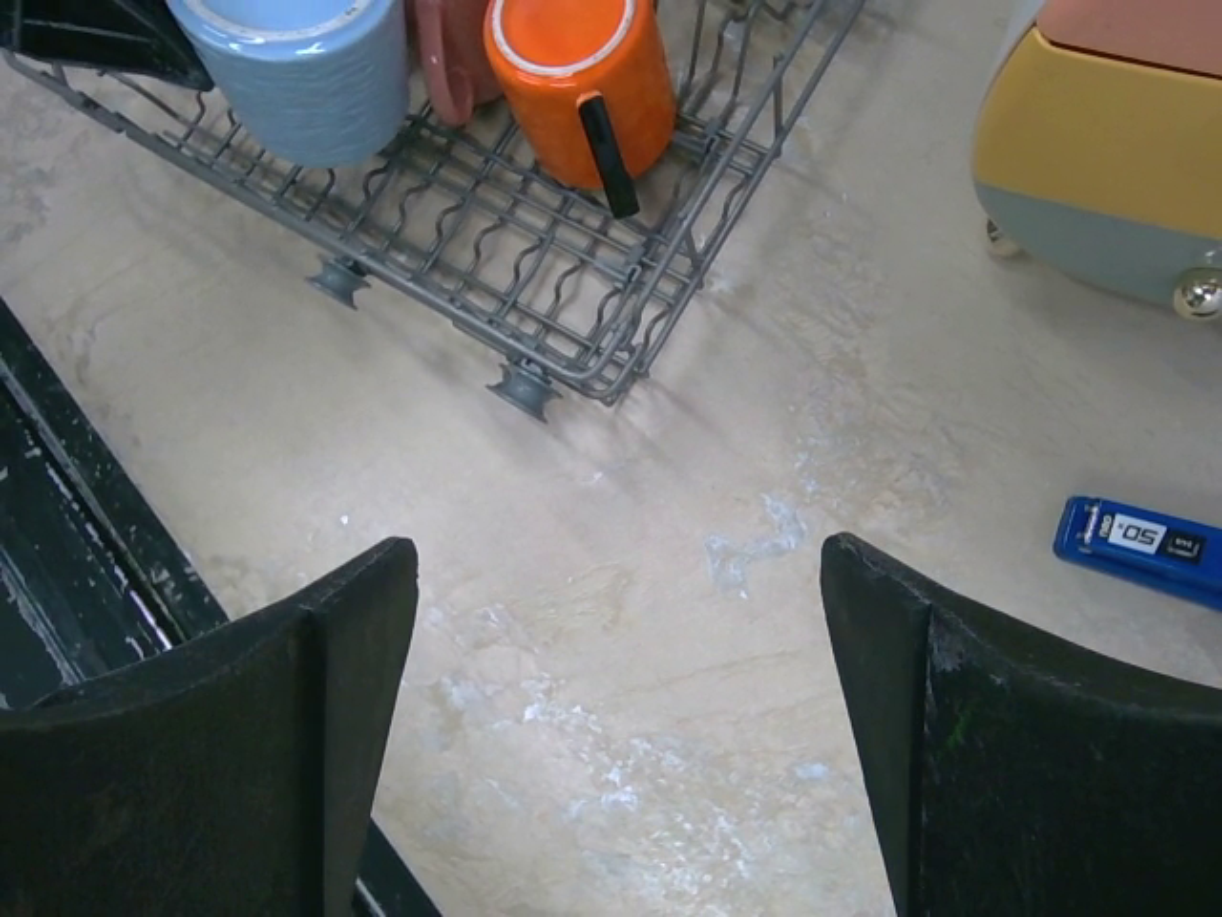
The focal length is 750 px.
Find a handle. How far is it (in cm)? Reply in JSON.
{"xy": [596, 119], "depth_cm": 35.3}
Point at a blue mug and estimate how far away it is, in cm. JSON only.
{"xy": [312, 71], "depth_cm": 33.6}
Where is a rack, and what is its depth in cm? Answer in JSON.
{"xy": [579, 295], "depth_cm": 43.3}
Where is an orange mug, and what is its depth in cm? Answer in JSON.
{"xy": [579, 65], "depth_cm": 34.5}
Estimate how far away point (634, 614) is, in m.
0.407
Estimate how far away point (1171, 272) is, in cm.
31.9
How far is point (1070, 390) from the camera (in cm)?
37.4
